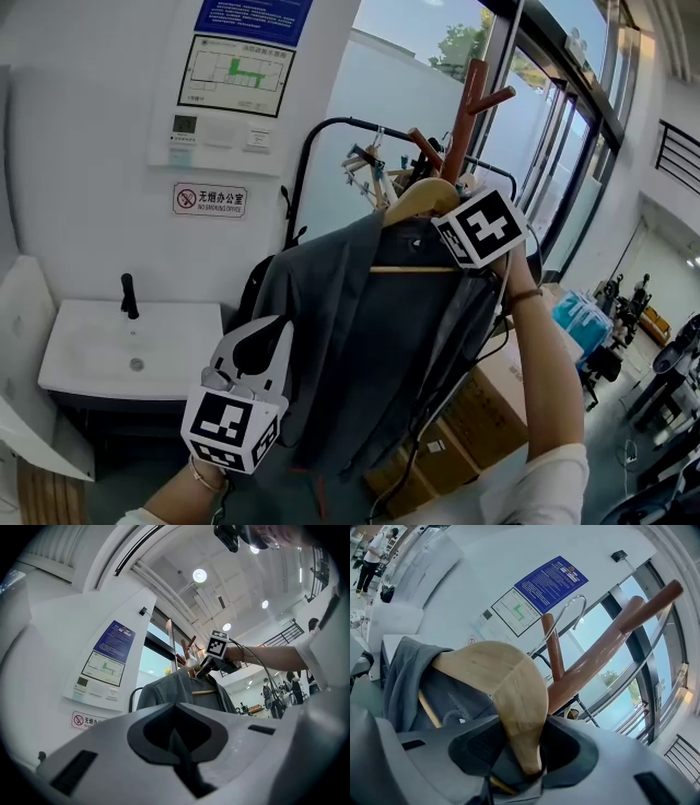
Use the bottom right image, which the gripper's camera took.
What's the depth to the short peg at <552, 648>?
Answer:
0.130 m
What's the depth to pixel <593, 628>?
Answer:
0.914 m
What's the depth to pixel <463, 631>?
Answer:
0.687 m
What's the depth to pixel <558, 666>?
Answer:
0.127 m
